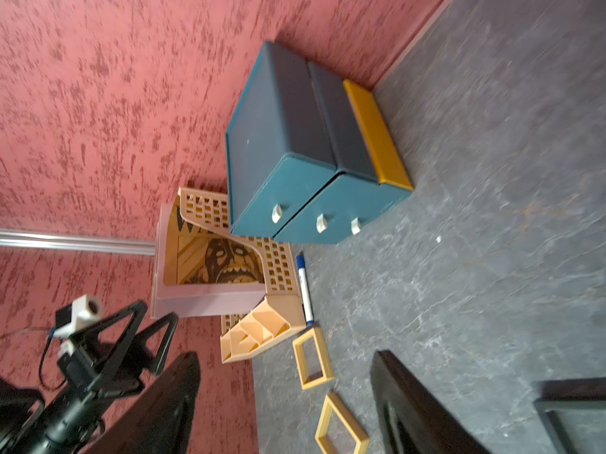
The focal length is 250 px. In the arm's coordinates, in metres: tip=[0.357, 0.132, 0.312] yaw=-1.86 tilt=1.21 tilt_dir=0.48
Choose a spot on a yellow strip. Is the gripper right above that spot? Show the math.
Yellow strip: pixel (375, 131)
Going straight down, the gripper lands at: (570, 328)
Error right in the picture ≈ -0.144 m
Error up in the picture ≈ 0.260 m
Picture right, in the arm's axes = (cos(yaw), sin(yaw)) = (cos(-1.86), sin(-1.86)) = (-0.285, -0.958)
Picture up, in the arm's axes = (-sin(yaw), cos(yaw)) = (0.958, -0.285)
Move = error right × picture right + error up × picture up = -0.144 × (-0.285, -0.958) + 0.260 × (0.958, -0.285) = (0.290, 0.064) m
Target = tip + move = (0.357, 0.132) + (0.290, 0.064) = (0.647, 0.196) m
Length of the move = √(0.290² + 0.064²) = 0.297 m
Lined up (within 0.02 m)? 0.297 ≥ 0.02, so no
